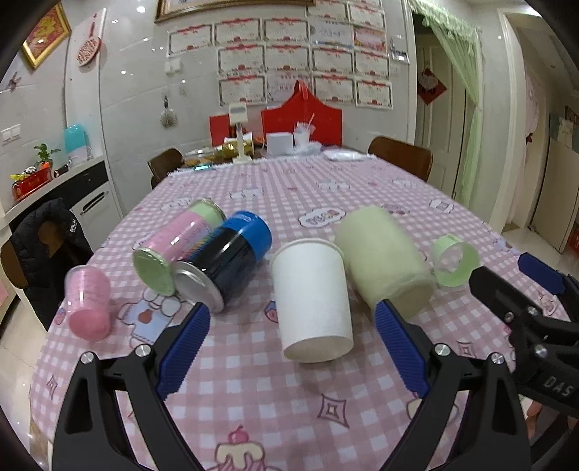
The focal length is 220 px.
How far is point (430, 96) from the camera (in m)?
1.56
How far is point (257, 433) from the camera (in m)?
0.11
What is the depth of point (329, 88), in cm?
108.1
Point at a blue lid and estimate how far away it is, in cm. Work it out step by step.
Position in the image: (244, 223)
Endpoints: (233, 214), (268, 249)
Apparent size = sqrt((268 - 233)^2 + (249 - 214)^2) = 49 px
True size ≈ 5.8 cm
Distance = focal length * true size / apparent size = 220 * 5.8 / 49 = 26.0 cm
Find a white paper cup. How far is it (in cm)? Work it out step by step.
Position in the image: (308, 274)
Endpoints: (276, 305), (348, 295)
Apparent size = sqrt((348 - 276)^2 + (305 - 295)^2) = 73 px
True size ≈ 5.6 cm
Distance = focal length * true size / apparent size = 220 * 5.6 / 73 = 16.9 cm
